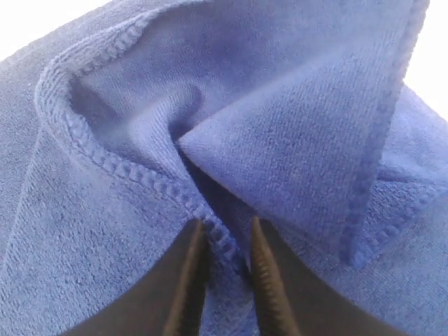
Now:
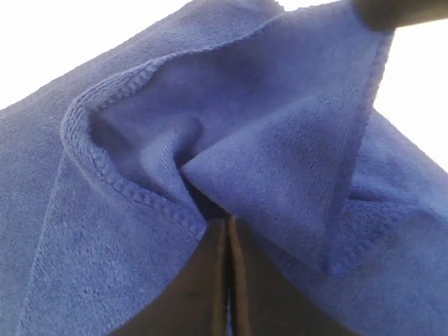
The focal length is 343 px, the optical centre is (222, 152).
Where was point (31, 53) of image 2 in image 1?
[9, 15]
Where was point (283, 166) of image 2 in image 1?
[298, 137]
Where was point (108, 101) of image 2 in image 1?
[92, 63]
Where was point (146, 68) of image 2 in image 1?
[136, 23]
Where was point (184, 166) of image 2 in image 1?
[181, 139]
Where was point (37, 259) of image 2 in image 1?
[11, 244]
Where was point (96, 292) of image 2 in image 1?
[78, 282]
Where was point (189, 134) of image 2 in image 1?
[186, 103]
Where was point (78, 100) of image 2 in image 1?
[56, 60]
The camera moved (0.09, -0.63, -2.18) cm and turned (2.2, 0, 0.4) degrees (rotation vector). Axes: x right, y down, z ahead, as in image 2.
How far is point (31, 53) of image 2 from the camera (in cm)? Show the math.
Same point in image 1: (9, 15)
Lens distortion: small
Corrected for the turn = (9, 15) rotated by (-2.2, 0, -0.4) degrees = (11, 32)
Disparity in y = 32 - 53 = -21 px
Pixels from centre = 32 - 152 = -120 px
Depth = (focal length * move down - pixels from centre * move ahead) / disparity = (343 * (-0.63) - (-120) * (-2.18)) / (-21) = (-216.09 - 261.6) / (-21) = -477.69 / (-21) = 22.7 cm
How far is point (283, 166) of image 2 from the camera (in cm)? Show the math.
Same point in image 1: (298, 137)
Lens distortion: small
Corrected for the turn = (298, 137) rotated by (-2.2, 0, -0.4) degrees = (298, 150)
Disparity in y = 150 - 166 = -16 px
Pixels from centre = 150 - 152 = -2 px
Depth = (focal length * move down - pixels from centre * move ahead) / disparity = (343 * (-0.63) - (-2) * (-2.18)) / (-16) = (-216.09 - 4.36) / (-16) = -220.45 / (-16) = 13.8 cm
